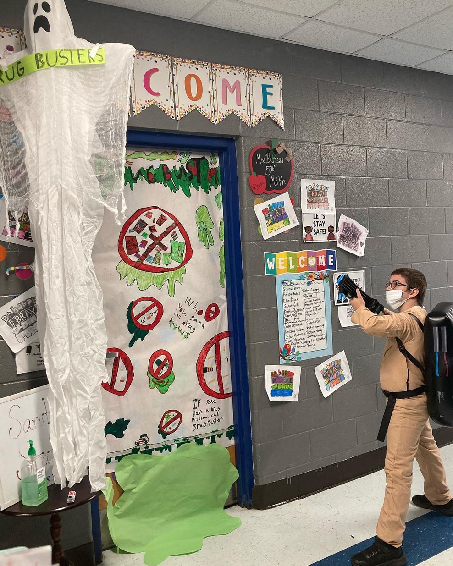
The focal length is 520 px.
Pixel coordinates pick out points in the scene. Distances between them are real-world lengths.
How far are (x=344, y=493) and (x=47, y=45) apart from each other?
2.92 meters

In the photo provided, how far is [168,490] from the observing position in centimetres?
288

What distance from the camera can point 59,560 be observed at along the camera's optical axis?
2.16 m

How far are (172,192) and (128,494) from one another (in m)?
1.66

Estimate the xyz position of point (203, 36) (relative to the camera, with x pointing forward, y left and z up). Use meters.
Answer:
(2.81, 0.12, 1.33)

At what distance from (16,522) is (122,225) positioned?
1499 mm

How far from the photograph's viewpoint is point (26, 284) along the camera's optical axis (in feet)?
7.71

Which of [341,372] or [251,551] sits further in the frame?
[341,372]

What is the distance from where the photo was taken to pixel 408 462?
8.20ft

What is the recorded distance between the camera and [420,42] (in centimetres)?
328

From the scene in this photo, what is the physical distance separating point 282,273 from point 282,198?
1.47 feet

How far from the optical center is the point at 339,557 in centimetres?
254

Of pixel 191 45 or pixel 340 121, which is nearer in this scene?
pixel 191 45

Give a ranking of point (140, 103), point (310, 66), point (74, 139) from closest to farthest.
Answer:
point (74, 139) → point (140, 103) → point (310, 66)

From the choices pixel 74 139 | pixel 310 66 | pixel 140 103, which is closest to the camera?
pixel 74 139

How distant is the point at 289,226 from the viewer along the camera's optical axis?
3127 mm

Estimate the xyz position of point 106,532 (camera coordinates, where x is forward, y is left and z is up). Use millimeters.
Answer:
(2696, 623, -1299)

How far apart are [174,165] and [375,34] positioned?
145cm

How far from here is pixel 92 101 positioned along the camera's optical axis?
81.4 inches

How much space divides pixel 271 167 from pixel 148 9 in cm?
106

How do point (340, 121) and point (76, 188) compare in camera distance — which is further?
point (340, 121)

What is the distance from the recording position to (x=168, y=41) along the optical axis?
2.70 metres

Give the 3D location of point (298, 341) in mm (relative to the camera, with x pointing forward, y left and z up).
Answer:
(3190, -441, -358)
